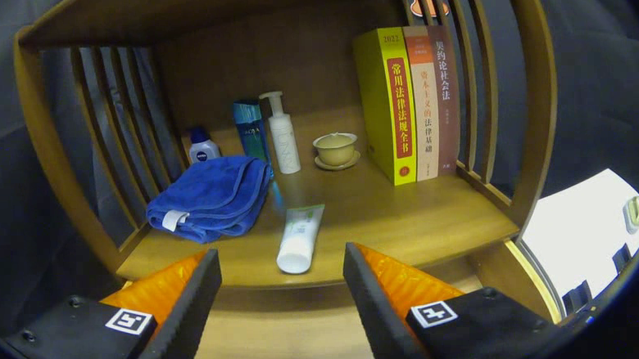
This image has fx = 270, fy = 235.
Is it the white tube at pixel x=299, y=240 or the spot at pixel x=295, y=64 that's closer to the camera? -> white tube at pixel x=299, y=240
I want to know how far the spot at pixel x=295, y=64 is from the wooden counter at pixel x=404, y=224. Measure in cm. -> 38.9
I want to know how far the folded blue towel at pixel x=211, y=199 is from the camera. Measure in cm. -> 35.7
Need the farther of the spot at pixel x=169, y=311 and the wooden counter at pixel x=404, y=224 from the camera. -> wooden counter at pixel x=404, y=224
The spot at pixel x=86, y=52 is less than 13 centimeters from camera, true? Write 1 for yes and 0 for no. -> 0
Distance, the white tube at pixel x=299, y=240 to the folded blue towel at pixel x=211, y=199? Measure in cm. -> 15.0
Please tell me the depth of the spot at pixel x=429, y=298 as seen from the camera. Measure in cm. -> 9.4
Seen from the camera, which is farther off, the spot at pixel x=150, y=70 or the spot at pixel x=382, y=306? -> spot at pixel x=150, y=70
